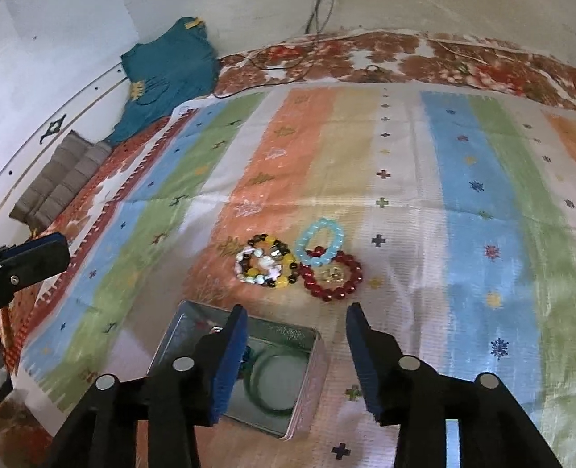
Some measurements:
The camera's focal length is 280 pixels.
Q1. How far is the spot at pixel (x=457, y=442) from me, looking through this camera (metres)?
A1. 0.152 m, roughly.

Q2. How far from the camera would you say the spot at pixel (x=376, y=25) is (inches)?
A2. 27.2 in or so.

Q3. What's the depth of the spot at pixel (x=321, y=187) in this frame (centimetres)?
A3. Roughly 39.1 cm from the viewpoint.

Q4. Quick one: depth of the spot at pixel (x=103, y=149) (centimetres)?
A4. The depth is 73.2 cm.

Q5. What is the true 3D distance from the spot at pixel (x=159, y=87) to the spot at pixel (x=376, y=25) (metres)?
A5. Around 0.774 m, point to point.

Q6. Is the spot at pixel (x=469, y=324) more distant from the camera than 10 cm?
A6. Yes.

